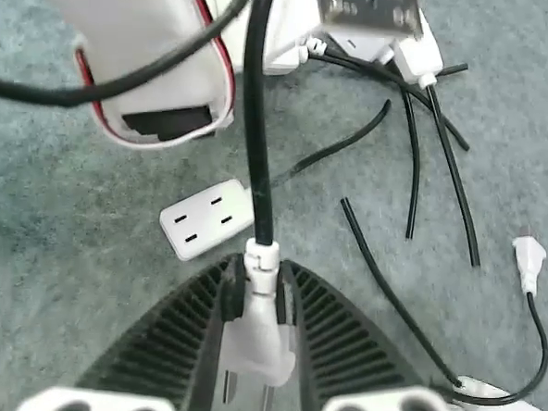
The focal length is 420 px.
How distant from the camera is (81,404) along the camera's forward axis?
0.238 ft

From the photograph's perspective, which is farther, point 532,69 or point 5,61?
point 532,69

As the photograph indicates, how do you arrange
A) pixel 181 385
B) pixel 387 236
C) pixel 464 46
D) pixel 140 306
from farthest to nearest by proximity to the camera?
pixel 464 46 > pixel 387 236 > pixel 140 306 > pixel 181 385

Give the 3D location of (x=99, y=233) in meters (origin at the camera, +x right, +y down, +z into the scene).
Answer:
(-0.099, 0.016, 0.239)

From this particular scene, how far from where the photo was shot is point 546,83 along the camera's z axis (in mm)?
341

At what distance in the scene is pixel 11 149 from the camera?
23.4cm

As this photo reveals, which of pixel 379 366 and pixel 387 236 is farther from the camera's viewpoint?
pixel 387 236

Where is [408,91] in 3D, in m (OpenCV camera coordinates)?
(0.097, -0.083, 0.302)

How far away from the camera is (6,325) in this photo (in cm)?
21.7

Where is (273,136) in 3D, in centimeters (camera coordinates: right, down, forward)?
(0.0, -4.5, 27.5)

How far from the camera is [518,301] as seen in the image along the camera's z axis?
29.2 cm

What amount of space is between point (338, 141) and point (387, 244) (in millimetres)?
77

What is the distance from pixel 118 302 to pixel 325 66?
0.20m

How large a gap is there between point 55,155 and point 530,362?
329 millimetres

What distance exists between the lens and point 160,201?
9.87 inches

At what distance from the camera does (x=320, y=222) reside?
270 mm

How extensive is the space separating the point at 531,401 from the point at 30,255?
1.057 ft

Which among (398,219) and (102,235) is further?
(398,219)

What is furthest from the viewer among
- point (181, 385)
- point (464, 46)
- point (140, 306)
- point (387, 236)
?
point (464, 46)

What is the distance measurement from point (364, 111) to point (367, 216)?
0.07m

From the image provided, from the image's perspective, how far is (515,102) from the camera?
0.33 meters

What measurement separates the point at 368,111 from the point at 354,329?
227 mm

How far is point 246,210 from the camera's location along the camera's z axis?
9.52 inches
